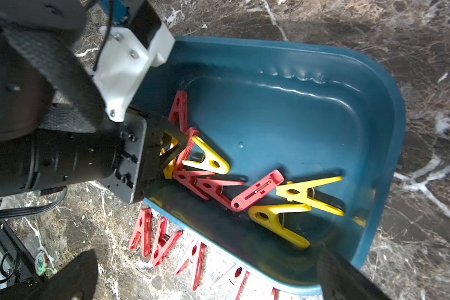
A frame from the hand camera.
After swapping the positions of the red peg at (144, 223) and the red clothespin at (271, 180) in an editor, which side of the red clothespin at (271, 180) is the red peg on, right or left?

Right

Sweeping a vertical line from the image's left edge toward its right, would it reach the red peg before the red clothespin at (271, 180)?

Yes

